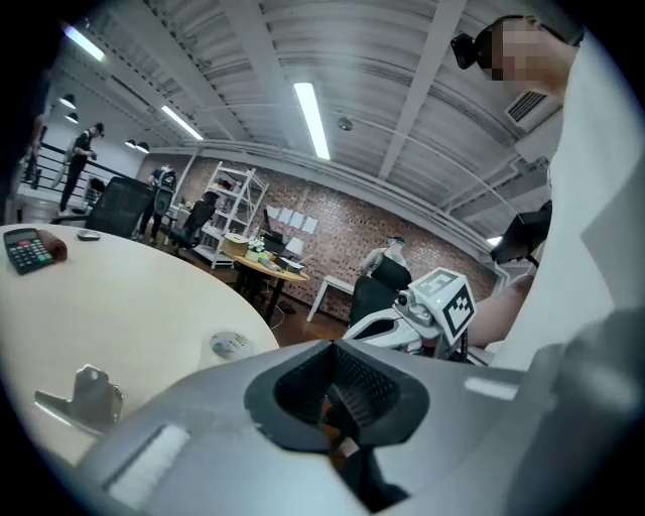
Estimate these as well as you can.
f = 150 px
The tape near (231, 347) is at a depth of 0.24m.
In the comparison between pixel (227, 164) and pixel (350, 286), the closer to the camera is pixel (350, 286).
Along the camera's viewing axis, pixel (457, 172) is 1.61m out.
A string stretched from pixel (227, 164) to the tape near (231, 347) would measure 4.44m.
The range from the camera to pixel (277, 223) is 2.96m.
